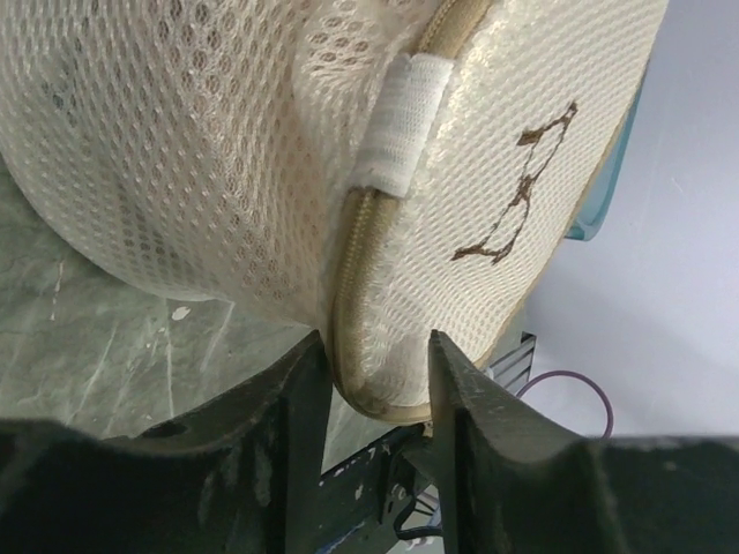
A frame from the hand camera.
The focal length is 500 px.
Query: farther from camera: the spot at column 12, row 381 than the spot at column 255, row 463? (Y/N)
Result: Y.
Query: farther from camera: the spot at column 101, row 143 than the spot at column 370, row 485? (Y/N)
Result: N.
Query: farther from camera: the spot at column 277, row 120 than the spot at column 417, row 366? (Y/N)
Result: N.
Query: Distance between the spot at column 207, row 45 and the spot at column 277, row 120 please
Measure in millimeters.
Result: 21
